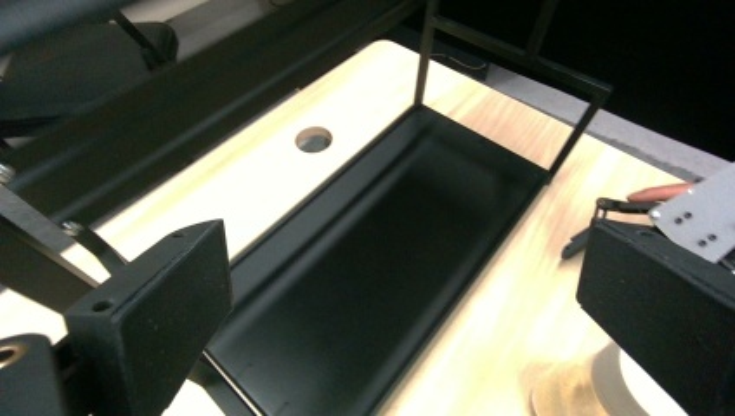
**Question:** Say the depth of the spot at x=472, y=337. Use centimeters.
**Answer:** Maybe 38.2 cm.

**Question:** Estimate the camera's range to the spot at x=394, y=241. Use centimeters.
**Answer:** It's about 42.9 cm away.

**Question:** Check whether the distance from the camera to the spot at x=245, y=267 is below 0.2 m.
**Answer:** no

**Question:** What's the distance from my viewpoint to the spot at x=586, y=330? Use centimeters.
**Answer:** I'd estimate 39.0 cm.

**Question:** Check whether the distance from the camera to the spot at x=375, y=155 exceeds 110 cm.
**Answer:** no

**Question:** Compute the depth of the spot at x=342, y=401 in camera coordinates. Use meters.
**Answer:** 0.340 m, roughly.

